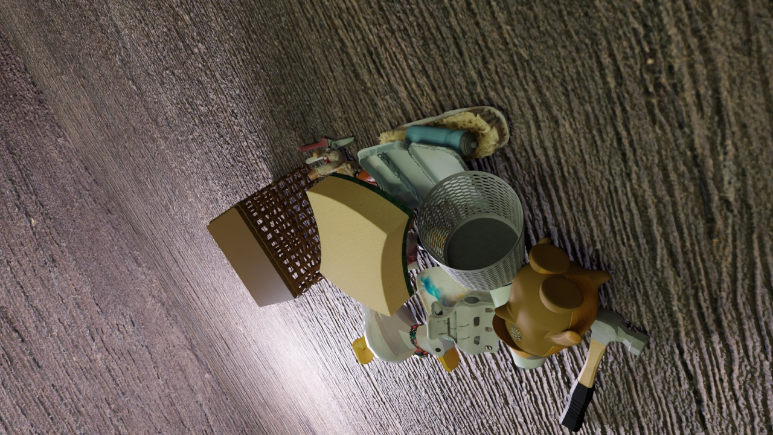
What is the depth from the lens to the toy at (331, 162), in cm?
118.9
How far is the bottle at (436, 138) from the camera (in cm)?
88.3
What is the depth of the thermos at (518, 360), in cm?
103.8
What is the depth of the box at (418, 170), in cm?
95.4
